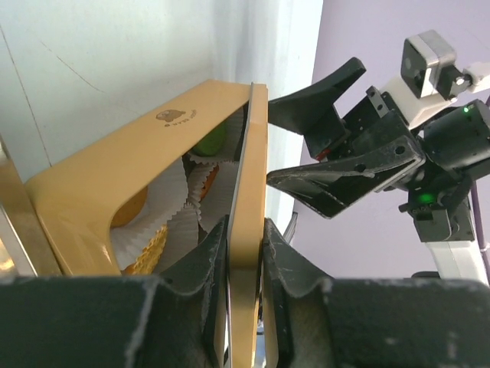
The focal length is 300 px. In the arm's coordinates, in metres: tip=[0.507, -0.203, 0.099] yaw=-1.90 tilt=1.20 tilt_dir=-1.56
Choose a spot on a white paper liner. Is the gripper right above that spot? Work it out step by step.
White paper liner: at (167, 191)
Where the gripper would land: (115, 186)
Offset right in the picture ≈ 0.036 m
Offset up in the picture ≈ -0.024 m
Picture right, in the arm's axes = (cos(yaw), sin(yaw)) = (cos(-1.90), sin(-1.90)) = (-0.323, -0.946)
Picture up, in the arm's axes = (-sin(yaw), cos(yaw)) = (0.946, -0.323)
Move = offset right * picture right + offset up * picture up = 0.036 * (-0.323, -0.946) + (-0.024) * (0.946, -0.323) = (-0.034, -0.026) m
New position = tip + move = (0.507, -0.203) + (-0.034, -0.026) = (0.473, -0.229) m
Length of the move = sqrt((-0.034)^2 + (-0.026)^2) = 0.043 m
Lined up (within 0.02 m)? 0.043 >= 0.02, so no
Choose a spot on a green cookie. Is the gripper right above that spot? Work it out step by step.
Green cookie: at (208, 147)
Where the gripper would land: (115, 186)
Offset right in the picture ≈ 0.102 m
Offset up in the picture ≈ -0.019 m (measured parallel to the ground, though from here the point appears above the landing spot)
Picture right, in the arm's axes = (cos(yaw), sin(yaw)) = (cos(-1.90), sin(-1.90)) = (-0.323, -0.946)
Picture up, in the arm's axes = (-sin(yaw), cos(yaw)) = (0.946, -0.323)
Move = offset right * picture right + offset up * picture up = 0.102 * (-0.323, -0.946) + (-0.019) * (0.946, -0.323) = (-0.051, -0.090) m
New position = tip + move = (0.507, -0.203) + (-0.051, -0.090) = (0.456, -0.293) m
Length of the move = sqrt((-0.051)^2 + (-0.090)^2) = 0.103 m
Lined up (within 0.02 m)? 0.103 >= 0.02, so no
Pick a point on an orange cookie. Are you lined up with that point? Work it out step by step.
Orange cookie: at (130, 210)
Where the gripper would land: (115, 186)
Offset right in the picture ≈ 0.005 m
Offset up in the picture ≈ -0.021 m
Picture right, in the arm's axes = (cos(yaw), sin(yaw)) = (cos(-1.90), sin(-1.90)) = (-0.323, -0.946)
Picture up, in the arm's axes = (-sin(yaw), cos(yaw)) = (0.946, -0.323)
Move = offset right * picture right + offset up * picture up = 0.005 * (-0.323, -0.946) + (-0.021) * (0.946, -0.323) = (-0.021, 0.002) m
New position = tip + move = (0.507, -0.203) + (-0.021, 0.002) = (0.486, -0.201) m
Length of the move = sqrt((-0.021)^2 + 0.002^2) = 0.021 m
Lined up (within 0.02 m)? 0.021 >= 0.02, so no
